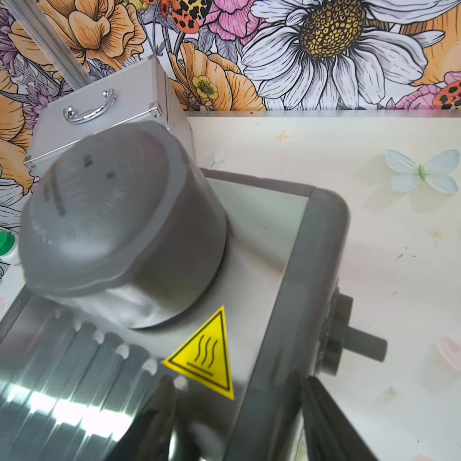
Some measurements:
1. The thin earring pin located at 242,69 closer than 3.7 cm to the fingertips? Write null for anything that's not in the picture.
null
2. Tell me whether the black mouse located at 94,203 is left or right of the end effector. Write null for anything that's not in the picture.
null
